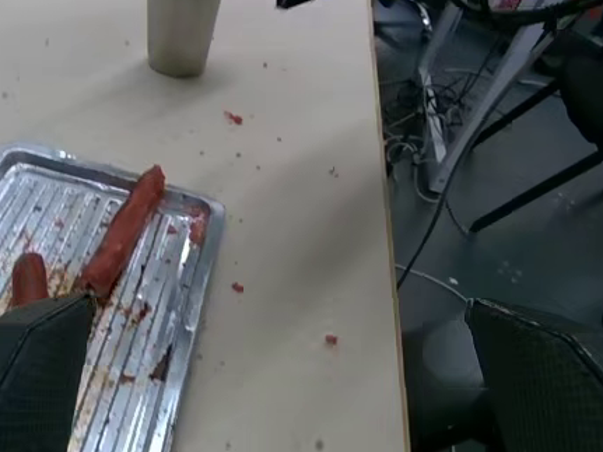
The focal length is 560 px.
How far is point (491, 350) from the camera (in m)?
0.095
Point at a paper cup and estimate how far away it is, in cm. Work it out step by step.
Position in the image: (183, 9)
Opposite edges: (147, 9), (218, 9)
Span in pixels = 218 − 147 = 71 px
Actual span ≈ 5.3 cm
Depth = focal length × actual span ÷ span in pixels = 560 × 5.3 ÷ 71 = 41.8 cm
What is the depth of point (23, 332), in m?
0.074
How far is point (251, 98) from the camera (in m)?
0.452
